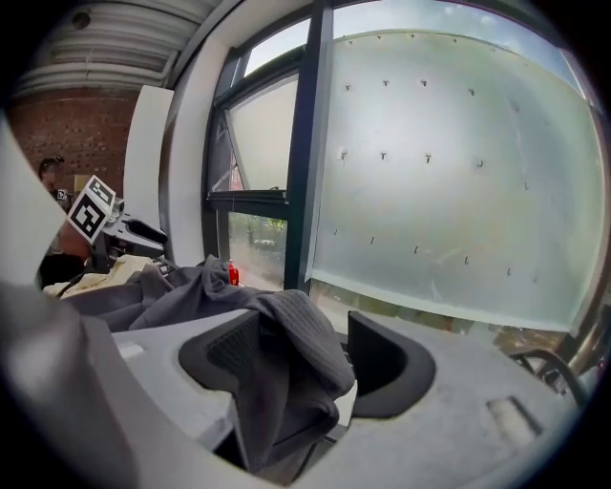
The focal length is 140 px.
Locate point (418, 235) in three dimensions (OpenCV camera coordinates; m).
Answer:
(0.388, -0.028, 0.411)

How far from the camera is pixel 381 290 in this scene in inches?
20.29

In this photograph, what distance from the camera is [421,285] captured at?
16.79 inches

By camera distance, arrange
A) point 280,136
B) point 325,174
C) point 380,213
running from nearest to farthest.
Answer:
point 380,213 < point 325,174 < point 280,136

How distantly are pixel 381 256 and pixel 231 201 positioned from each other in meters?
0.848

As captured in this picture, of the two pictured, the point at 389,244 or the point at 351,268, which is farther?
the point at 351,268

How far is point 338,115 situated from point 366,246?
544 mm

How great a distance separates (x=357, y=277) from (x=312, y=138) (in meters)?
0.555

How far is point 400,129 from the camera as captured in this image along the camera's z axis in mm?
363

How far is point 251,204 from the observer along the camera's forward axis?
28.42 inches

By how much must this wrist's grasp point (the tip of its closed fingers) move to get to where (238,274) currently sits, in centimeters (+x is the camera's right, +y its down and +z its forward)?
(-49.0, 18.4, 94.2)

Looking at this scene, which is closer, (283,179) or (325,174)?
(325,174)

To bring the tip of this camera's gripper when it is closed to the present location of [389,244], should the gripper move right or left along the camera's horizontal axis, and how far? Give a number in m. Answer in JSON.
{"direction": "right", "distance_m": 0.314}

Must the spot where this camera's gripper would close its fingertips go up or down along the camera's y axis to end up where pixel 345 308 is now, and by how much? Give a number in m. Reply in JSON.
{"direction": "down", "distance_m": 0.260}

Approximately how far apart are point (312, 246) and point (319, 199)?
7.95 inches

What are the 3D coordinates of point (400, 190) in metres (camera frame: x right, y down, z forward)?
(0.328, -0.179, 0.417)

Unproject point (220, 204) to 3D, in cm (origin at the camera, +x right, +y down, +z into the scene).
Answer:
(-57.5, -27.1, 91.2)

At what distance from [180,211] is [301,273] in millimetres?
1003

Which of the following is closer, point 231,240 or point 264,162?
point 264,162

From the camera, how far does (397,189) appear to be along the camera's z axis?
1.386 ft

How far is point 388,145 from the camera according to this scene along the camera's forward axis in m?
0.403

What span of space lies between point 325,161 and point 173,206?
1.057 meters

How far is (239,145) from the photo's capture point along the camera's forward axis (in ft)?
3.045

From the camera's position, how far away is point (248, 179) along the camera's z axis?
3.148 feet

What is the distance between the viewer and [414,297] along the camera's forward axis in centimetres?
44.5

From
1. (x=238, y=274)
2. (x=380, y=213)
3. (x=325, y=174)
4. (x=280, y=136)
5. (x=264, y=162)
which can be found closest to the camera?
(x=380, y=213)

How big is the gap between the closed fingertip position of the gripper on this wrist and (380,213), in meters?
0.487
